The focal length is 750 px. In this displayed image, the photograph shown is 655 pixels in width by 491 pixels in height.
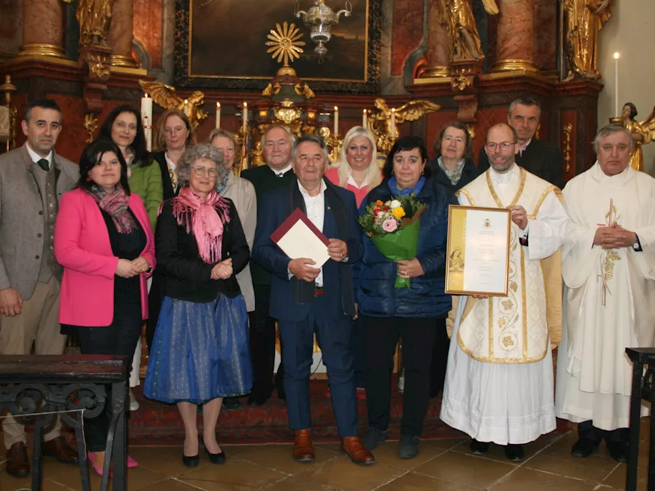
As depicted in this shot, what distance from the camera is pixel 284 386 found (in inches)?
168

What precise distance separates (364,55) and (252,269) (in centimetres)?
631

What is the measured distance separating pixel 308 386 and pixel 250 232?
41.2 inches

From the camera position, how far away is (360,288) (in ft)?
14.2

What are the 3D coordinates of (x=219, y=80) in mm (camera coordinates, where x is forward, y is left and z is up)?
(10057, 1455, 2225)

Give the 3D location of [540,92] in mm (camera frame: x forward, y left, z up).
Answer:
(9212, -2607, 1879)

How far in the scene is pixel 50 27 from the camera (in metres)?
8.74

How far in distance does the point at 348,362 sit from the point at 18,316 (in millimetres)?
1798

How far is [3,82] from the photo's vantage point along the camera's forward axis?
872 cm

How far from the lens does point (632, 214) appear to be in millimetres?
4388

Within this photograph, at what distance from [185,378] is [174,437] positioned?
2.73 feet

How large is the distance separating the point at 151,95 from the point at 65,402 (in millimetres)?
6504

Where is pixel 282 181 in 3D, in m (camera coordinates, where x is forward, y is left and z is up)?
(4.88, 0.30, 0.42)

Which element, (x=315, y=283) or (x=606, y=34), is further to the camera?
(x=606, y=34)

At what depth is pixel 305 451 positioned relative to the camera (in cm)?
423

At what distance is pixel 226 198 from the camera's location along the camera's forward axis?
4.24 m

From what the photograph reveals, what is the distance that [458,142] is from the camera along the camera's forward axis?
15.3ft

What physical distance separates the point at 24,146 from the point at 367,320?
2.15m

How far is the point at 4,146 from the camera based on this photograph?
851 cm

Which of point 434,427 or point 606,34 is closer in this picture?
point 434,427
